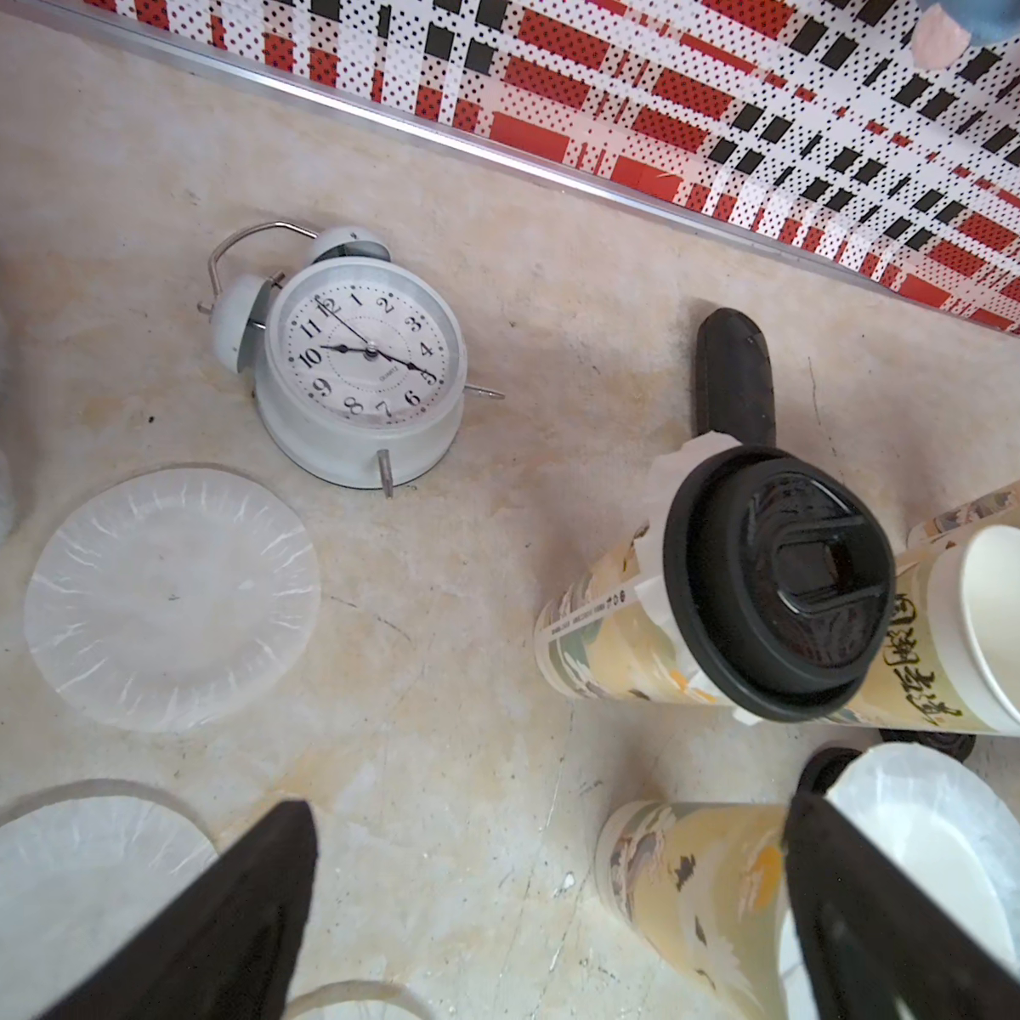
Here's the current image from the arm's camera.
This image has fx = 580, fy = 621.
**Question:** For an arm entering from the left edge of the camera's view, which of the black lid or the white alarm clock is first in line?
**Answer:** the white alarm clock

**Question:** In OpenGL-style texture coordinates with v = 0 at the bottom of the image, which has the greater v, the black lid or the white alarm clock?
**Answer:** the white alarm clock

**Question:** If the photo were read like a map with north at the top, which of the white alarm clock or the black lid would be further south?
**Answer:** the black lid

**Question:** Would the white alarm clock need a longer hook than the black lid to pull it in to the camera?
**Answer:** yes

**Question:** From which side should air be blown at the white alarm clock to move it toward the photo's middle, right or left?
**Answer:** left

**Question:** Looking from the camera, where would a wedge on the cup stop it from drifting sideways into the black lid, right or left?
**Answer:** left

